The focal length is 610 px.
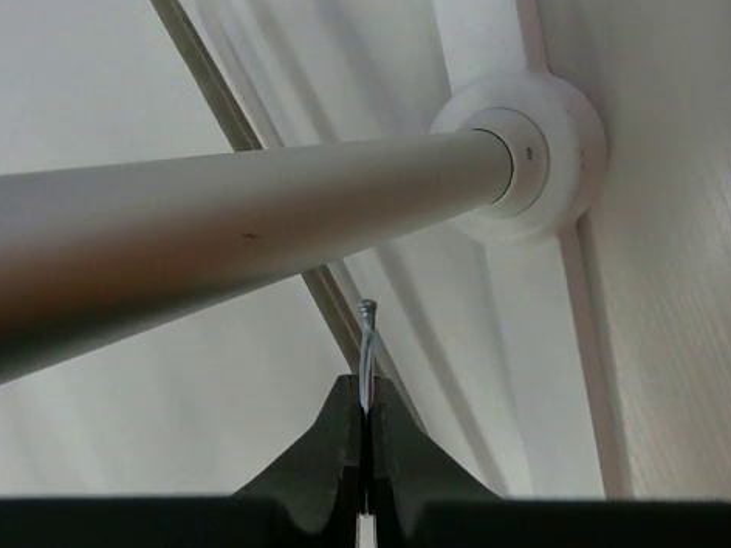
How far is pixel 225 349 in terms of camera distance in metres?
0.326

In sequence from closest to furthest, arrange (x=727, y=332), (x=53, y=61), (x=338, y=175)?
(x=338, y=175) < (x=727, y=332) < (x=53, y=61)

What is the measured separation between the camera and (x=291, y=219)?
0.324 feet

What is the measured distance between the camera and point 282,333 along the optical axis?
0.304 m

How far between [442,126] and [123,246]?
15.7cm

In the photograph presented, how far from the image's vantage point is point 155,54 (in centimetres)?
30.6

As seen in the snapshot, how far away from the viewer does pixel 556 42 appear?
21.4 cm

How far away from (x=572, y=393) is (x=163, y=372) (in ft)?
0.782

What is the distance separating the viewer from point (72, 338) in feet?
0.229

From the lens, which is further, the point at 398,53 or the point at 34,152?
the point at 34,152

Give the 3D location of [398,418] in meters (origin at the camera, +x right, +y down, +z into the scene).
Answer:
(0.006, 0.027, 0.112)

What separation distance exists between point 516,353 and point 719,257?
7.6 cm

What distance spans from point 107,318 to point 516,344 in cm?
17.7

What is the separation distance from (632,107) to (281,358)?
19.5 cm

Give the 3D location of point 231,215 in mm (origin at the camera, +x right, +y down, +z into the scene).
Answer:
(-19, -8, 87)

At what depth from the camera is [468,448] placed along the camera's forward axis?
0.266 metres

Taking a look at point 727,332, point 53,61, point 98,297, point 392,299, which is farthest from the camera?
point 53,61

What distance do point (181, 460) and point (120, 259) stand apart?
0.326 meters

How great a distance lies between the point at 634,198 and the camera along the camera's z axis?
21.2 cm

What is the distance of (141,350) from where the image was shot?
1.184 ft

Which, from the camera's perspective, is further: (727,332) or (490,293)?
(490,293)

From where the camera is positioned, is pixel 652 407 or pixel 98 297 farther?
pixel 652 407

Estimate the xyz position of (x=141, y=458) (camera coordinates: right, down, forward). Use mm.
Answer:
(-145, 120, 386)
